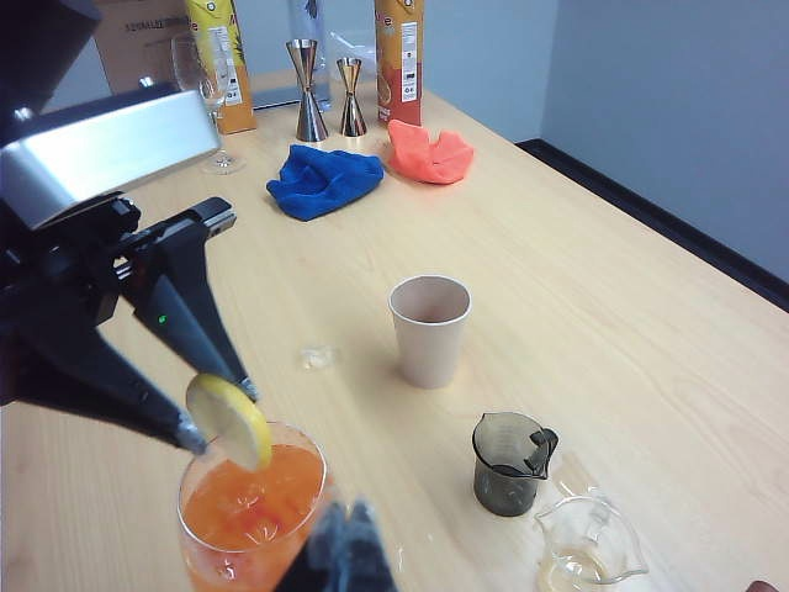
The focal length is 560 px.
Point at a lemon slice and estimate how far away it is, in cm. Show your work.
Location: (232, 423)
Edges: (192, 378), (267, 464)
Apparent size = sqrt((267 - 192)^2 + (464 - 378)^2) = 114 px
True size ≈ 5.2 cm
Distance from the camera = focal length * true size / apparent size = 560 * 5.2 / 114 = 25.5 cm
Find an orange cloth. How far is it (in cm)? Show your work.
Location: (430, 151)
Edges: (391, 147), (470, 164)
Apparent size = sqrt((470 - 391)^2 + (164 - 147)^2) = 81 px
True size ≈ 13.4 cm
Distance from the camera = focal length * true size / apparent size = 560 * 13.4 / 81 = 92.6 cm
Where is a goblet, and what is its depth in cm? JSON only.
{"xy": [248, 506], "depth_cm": 25.9}
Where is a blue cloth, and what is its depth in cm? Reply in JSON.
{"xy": [323, 179], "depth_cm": 84.5}
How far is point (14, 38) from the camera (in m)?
0.21
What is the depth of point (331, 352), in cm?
59.3
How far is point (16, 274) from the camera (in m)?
0.21
